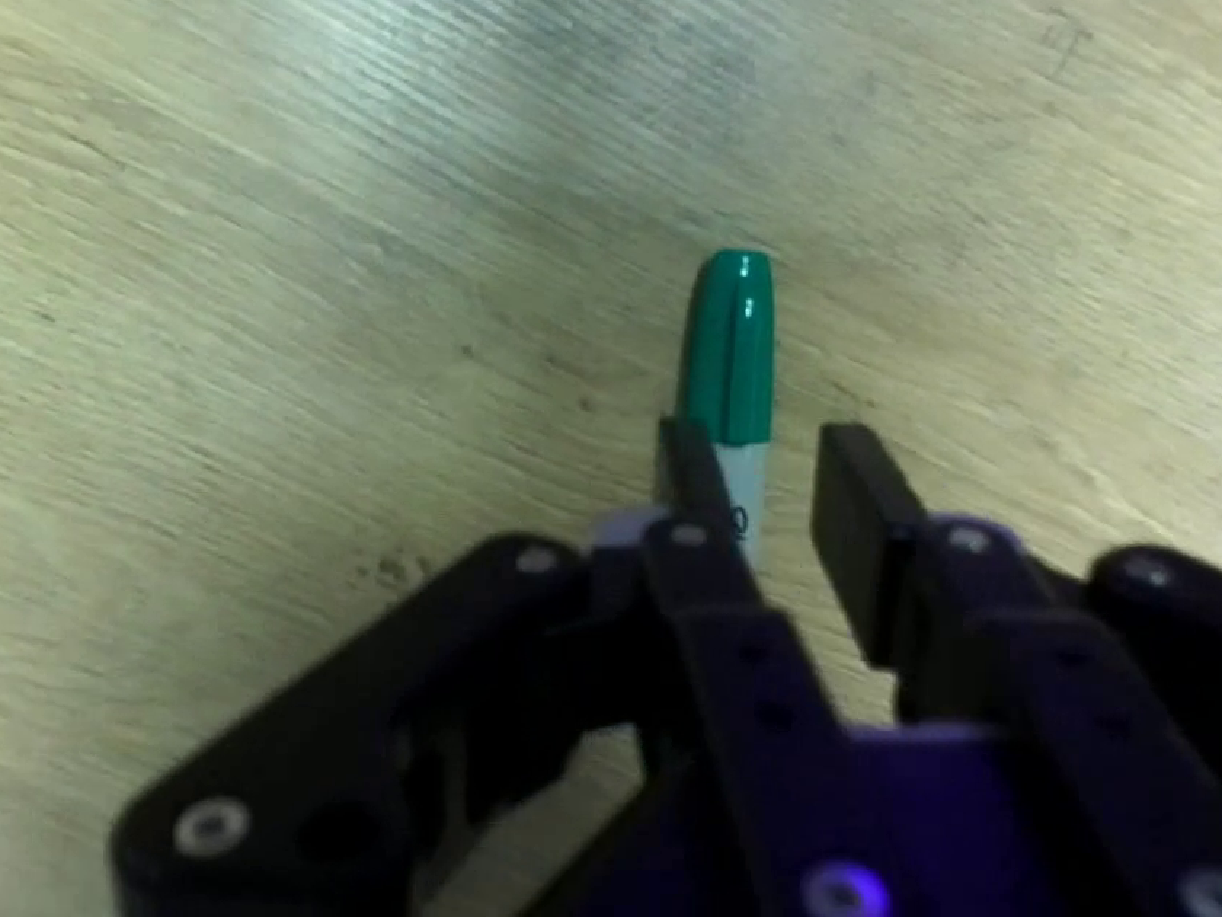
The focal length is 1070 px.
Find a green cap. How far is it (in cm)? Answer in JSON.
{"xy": [728, 351], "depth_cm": 27.3}
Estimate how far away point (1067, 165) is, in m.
0.307
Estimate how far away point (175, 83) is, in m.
0.276
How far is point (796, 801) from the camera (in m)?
0.077
